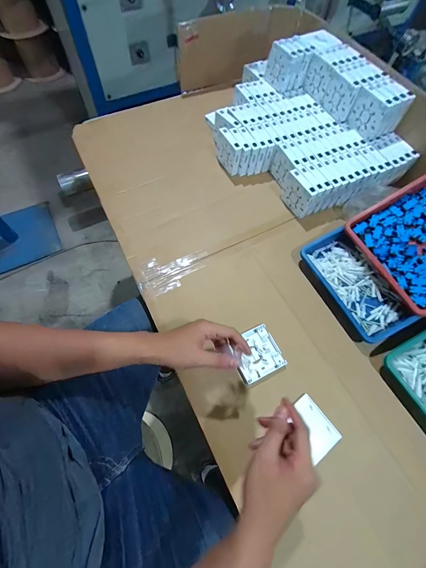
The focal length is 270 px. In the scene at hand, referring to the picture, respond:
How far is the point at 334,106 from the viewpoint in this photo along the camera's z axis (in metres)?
0.71

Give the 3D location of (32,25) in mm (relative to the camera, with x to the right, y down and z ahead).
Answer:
(-1288, -1849, 1837)

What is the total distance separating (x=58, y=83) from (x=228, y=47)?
199.0 cm

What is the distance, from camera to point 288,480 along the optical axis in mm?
310

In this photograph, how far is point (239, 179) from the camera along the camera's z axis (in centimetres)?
73.2

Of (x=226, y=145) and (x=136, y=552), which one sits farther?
(x=226, y=145)

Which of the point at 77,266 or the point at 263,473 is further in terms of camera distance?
the point at 77,266

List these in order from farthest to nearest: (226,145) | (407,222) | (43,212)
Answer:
(43,212) → (226,145) → (407,222)

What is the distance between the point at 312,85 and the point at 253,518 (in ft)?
3.11

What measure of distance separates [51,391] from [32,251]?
4.541 ft

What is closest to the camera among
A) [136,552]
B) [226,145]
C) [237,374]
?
[136,552]

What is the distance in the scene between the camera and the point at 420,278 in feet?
1.77

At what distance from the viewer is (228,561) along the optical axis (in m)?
0.29

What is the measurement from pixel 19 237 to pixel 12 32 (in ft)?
5.20

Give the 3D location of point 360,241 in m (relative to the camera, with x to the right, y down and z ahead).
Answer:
(0.315, -0.093, 0.583)

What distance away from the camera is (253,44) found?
33.64 inches

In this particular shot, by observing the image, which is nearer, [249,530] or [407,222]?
[249,530]

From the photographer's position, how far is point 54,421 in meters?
0.36

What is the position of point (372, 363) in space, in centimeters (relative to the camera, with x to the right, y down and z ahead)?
(31.2, 15.5, 54.0)

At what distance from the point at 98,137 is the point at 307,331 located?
774 millimetres

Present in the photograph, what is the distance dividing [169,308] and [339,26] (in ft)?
6.81

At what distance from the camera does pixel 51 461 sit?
30.6 cm

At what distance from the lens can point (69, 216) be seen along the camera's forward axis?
5.113 ft
